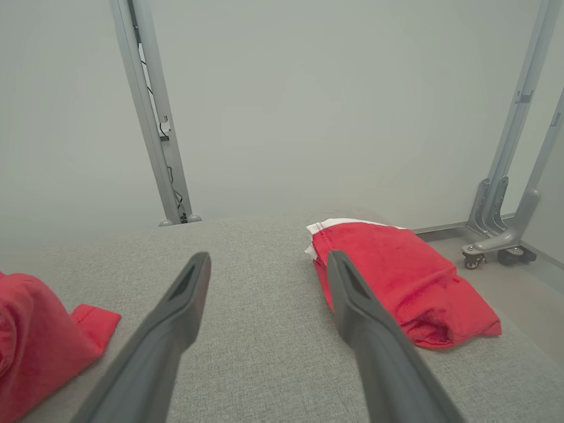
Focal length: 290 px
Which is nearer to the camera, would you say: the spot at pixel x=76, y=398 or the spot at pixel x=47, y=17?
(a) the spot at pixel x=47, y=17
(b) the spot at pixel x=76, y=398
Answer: (b)
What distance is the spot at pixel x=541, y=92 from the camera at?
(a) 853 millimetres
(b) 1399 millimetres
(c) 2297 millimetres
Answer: (a)
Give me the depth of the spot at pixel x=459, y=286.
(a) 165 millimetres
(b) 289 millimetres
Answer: (b)
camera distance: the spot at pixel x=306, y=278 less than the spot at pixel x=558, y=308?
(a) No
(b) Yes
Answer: (b)
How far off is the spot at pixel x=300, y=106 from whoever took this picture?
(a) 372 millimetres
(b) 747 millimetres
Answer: (b)
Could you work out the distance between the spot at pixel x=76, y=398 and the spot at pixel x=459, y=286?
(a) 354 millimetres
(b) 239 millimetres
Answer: (a)
